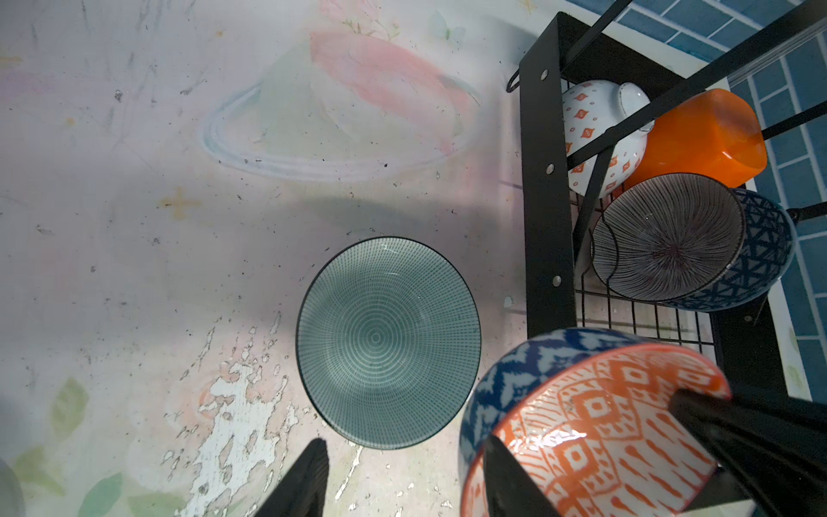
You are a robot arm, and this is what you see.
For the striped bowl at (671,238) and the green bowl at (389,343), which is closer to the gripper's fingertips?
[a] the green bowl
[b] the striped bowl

a

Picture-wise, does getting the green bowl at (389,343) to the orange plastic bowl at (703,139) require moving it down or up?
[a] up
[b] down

a

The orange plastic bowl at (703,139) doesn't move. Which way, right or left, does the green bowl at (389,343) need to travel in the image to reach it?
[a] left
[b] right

b

